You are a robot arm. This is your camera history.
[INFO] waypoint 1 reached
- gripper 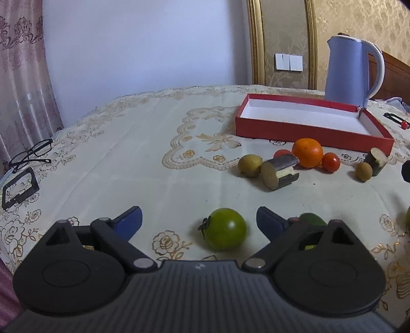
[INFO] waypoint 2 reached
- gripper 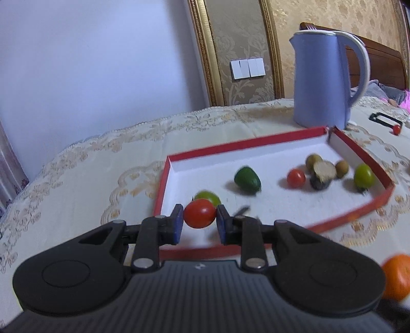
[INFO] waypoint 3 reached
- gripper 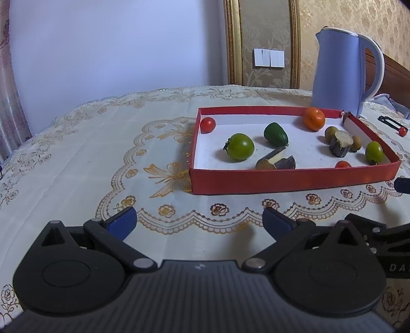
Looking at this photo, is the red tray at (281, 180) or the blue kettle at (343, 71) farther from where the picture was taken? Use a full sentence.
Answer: Comparing the blue kettle at (343, 71) and the red tray at (281, 180), the more distant object is the blue kettle.
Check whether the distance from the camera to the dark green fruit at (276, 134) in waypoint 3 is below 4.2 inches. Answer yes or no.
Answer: no
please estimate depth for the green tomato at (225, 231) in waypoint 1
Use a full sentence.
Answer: The green tomato at (225, 231) in waypoint 1 lies at roughly 5.3 inches from the camera.
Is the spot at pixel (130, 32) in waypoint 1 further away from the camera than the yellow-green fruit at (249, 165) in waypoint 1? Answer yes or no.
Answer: yes
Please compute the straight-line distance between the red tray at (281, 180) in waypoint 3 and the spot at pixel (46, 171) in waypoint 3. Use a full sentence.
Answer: distance from the red tray at (281, 180) in waypoint 3 to the spot at pixel (46, 171) in waypoint 3 is roughly 14.4 inches
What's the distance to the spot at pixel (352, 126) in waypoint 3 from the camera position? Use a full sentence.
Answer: Measured from the camera, the spot at pixel (352, 126) in waypoint 3 is 11.6 inches away.
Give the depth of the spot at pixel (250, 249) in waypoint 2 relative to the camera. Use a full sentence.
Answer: Seen from the camera, the spot at pixel (250, 249) in waypoint 2 lies at a depth of 2.7 inches.
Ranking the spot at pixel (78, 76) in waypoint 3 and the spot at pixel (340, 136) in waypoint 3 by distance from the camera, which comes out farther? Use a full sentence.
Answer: In terms of distance to the camera, between the spot at pixel (78, 76) in waypoint 3 and the spot at pixel (340, 136) in waypoint 3 the larger belongs to the spot at pixel (78, 76) in waypoint 3.
